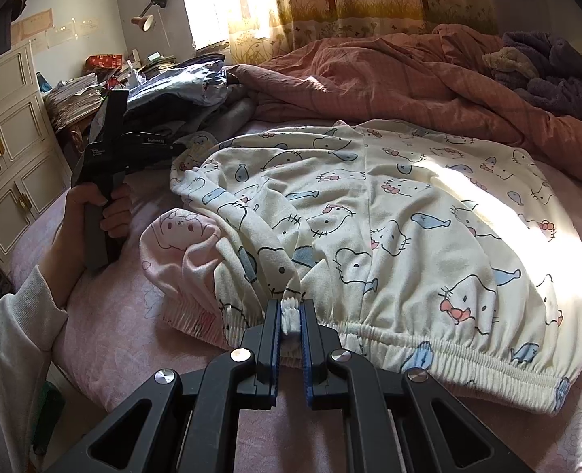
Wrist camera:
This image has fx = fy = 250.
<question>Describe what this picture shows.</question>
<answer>A cream garment printed with cartoon animals lies spread on a pink-sheeted bed, with black gripper jaws in front of it, a hand holding another black device at the left, and a rumpled quilt behind.</answer>
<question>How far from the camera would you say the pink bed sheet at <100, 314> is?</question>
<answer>About 6.7in.</answer>
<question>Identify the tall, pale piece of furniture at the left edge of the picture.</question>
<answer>It is a white cabinet.</answer>
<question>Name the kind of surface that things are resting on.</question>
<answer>A bed with a pink sheet</answer>
